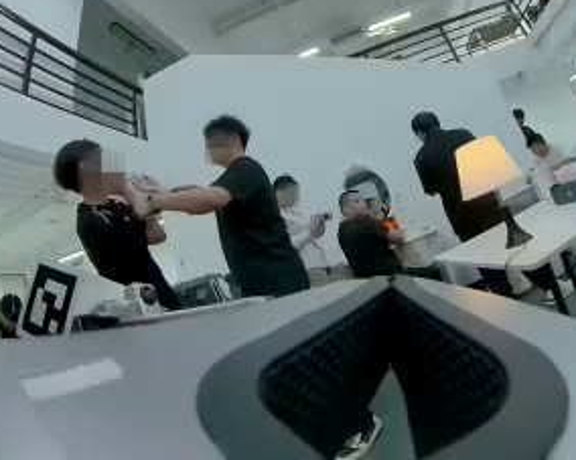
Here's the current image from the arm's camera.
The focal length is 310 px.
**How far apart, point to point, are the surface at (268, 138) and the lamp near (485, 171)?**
262 centimeters

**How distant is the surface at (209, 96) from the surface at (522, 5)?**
522 centimeters

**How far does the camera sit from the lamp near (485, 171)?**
77 centimeters

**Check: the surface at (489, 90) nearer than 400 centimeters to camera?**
Yes

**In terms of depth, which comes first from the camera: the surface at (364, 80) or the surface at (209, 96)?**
The surface at (364, 80)

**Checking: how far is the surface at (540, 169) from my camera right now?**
105 centimeters

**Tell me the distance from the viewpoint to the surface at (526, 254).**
67 centimeters

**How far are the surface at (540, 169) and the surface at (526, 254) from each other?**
69 centimeters

